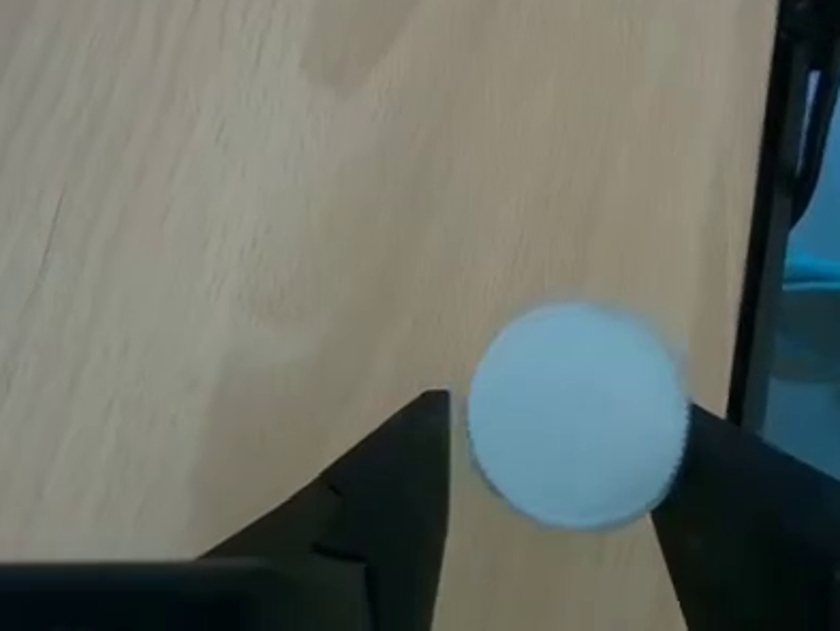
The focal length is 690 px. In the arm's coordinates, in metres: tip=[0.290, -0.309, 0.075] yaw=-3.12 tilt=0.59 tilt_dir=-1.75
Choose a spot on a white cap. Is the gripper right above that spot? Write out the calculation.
White cap: pixel (576, 413)
Going straight down, the gripper lands at: (544, 429)
Error right in the image ≈ -0.002 m
Error up in the image ≈ 0.001 m
Image right, in the arm's axes = (cos(yaw), sin(yaw)) = (cos(-3.12), sin(-3.12)) = (-1.000, -0.022)
Image up, in the arm's axes = (-sin(yaw), cos(yaw)) = (0.022, -1.000)
Move = error right × image right + error up × image up = -0.002 × (-1.000, -0.022) + 0.001 × (0.022, -1.000) = (0.002, -0.001) m
Goal = tip + move = (0.290, -0.309) + (0.002, -0.001) = (0.292, -0.310) m
Length of the move = √(0.002² + (-0.001)²) = 0.002 m
Lined up (within 0.02 m)? 0.002 < 0.02, so yes
